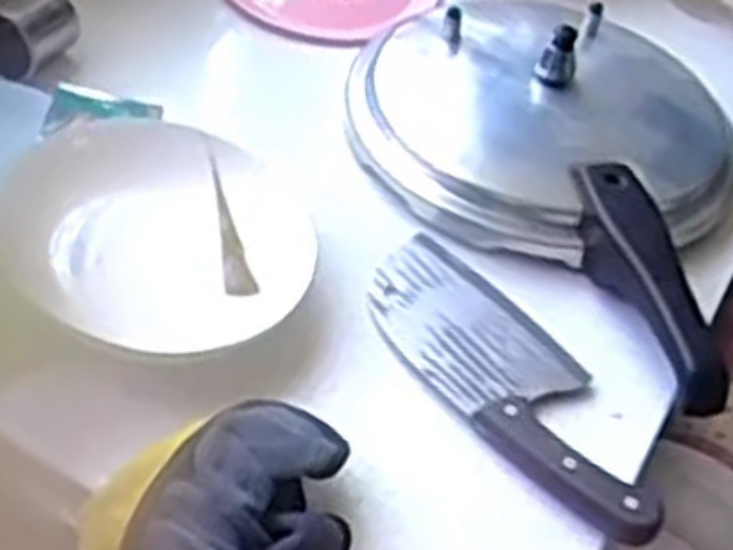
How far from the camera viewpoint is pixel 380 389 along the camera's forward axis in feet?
2.52

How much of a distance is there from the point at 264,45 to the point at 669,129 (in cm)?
32.9

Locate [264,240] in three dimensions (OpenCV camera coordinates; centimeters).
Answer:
(-6.7, -2.2, 83.3)

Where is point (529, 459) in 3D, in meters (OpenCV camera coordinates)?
(0.093, 0.106, 0.753)

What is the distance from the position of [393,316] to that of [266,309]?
0.08 metres

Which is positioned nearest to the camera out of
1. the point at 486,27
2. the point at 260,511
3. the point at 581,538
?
the point at 260,511

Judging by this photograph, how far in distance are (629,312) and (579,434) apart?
10.3cm

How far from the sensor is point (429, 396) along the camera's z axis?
779 mm

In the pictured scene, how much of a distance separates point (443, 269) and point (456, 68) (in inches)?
7.49

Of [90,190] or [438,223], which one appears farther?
[438,223]

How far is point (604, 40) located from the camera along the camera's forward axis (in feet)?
3.41

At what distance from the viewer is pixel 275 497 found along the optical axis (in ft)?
2.13

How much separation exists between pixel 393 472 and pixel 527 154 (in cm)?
27.5

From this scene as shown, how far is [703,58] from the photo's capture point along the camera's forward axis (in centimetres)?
120.1

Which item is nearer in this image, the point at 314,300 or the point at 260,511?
the point at 260,511

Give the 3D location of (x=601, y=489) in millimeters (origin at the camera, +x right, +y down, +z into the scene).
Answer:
(131, 120, 736)

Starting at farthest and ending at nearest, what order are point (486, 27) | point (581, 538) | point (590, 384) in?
point (486, 27)
point (590, 384)
point (581, 538)

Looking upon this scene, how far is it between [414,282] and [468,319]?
0.04m

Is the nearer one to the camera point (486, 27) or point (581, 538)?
point (581, 538)

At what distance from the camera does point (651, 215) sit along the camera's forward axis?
0.88m

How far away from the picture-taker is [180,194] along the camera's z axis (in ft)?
2.74

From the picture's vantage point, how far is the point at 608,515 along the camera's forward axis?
0.73 m

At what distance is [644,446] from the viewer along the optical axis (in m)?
0.79
